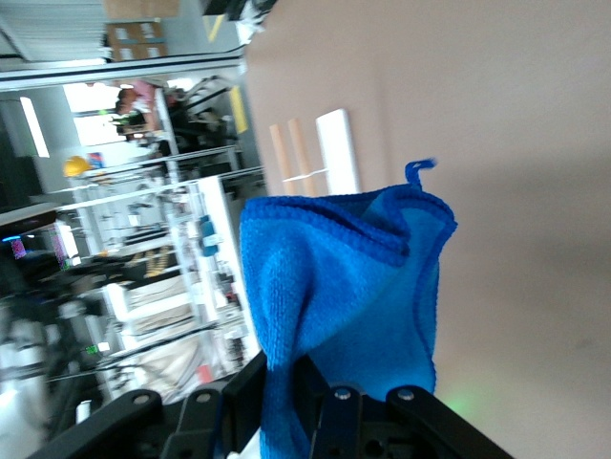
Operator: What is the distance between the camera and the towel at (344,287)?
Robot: 13.6 centimeters
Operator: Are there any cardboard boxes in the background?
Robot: Yes, there are cardboard boxes at the upper left.
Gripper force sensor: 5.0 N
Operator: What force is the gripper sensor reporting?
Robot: The gripper force sensor reports 5.0 N.
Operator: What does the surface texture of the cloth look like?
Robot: Soft and fuzzy
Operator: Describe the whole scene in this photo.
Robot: A black gripper is in the foreground with a blue cloth at its jaws, in front of a plain beige-brown surface. On the left is a blurry, cluttered workspace with metal racks, cardboard boxes and other equipment. The view of the room appears tilted on its side.
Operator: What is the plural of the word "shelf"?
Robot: Shelves
